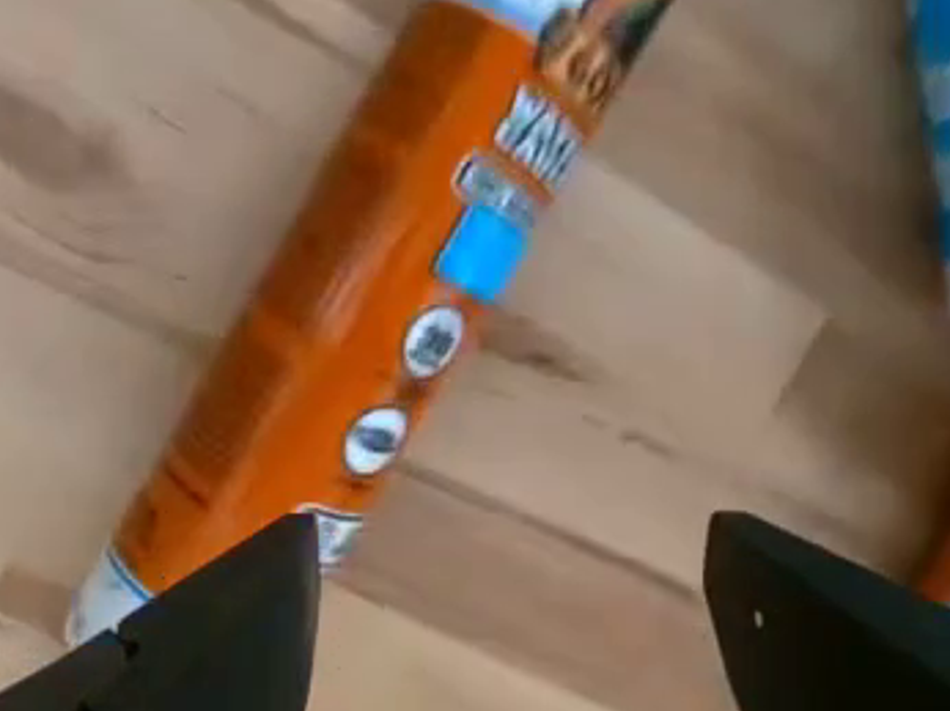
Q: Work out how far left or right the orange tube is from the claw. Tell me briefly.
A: About 2.6 centimeters to the left.
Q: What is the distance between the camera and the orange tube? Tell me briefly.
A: 18.3 centimeters.
